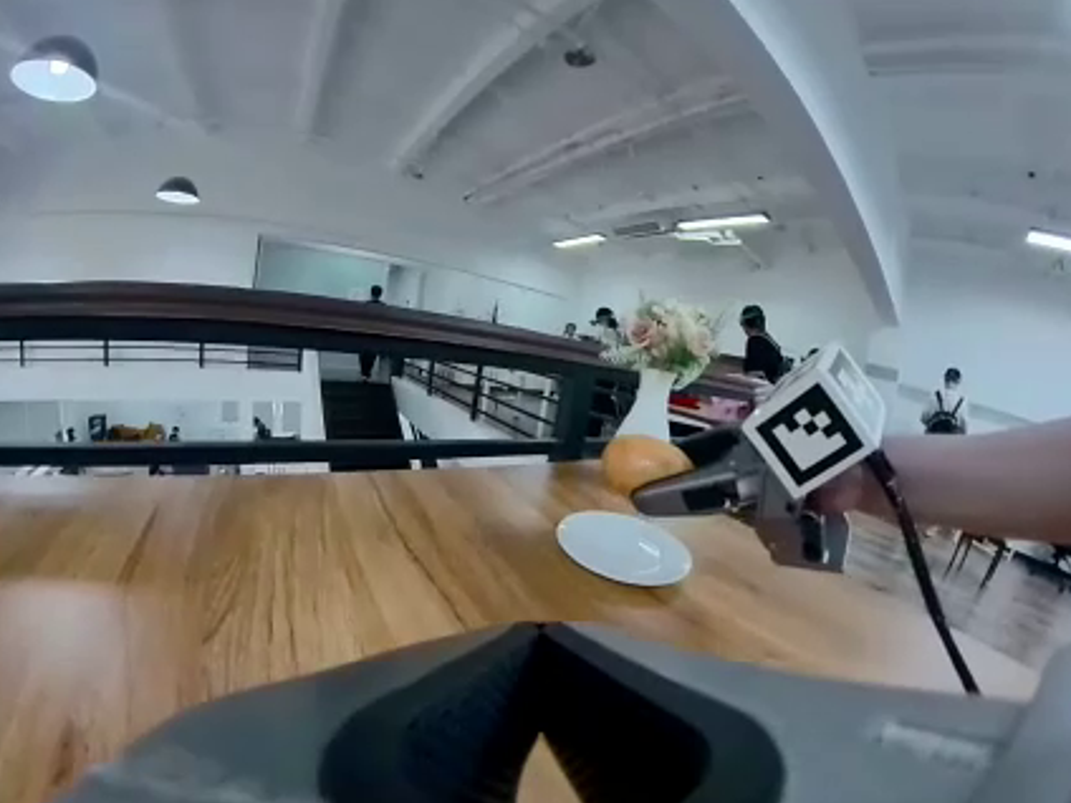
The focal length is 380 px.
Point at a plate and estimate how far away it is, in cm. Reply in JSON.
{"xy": [622, 546], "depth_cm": 40.9}
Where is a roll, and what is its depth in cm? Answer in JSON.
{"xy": [645, 460], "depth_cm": 32.6}
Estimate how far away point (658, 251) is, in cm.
525.0
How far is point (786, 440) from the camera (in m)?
0.221
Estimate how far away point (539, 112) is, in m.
3.405
